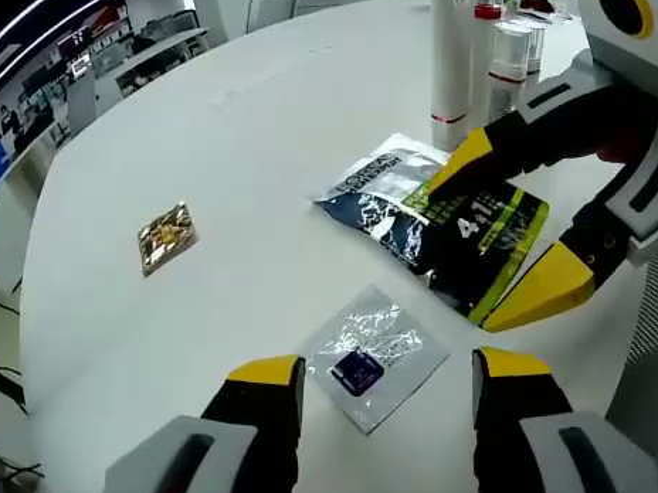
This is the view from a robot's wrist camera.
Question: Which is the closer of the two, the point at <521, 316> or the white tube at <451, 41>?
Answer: point at <521, 316>

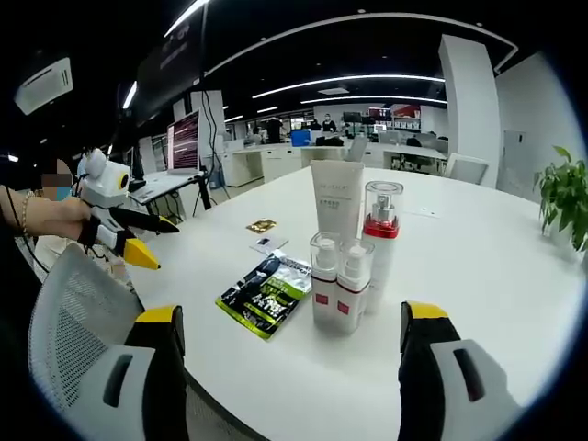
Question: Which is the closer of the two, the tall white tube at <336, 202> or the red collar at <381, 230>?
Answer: red collar

